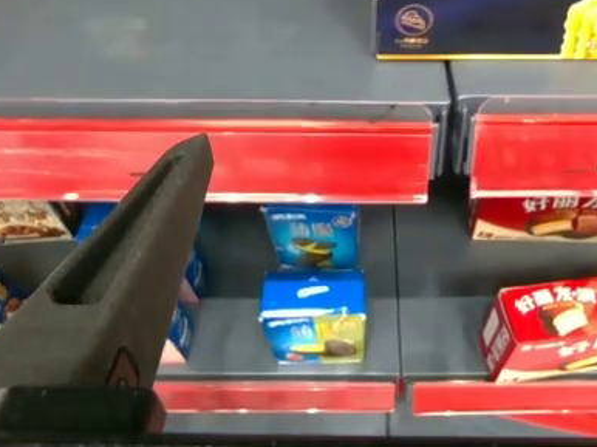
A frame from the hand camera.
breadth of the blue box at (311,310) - 9.8 cm.
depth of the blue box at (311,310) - 47.4 cm.
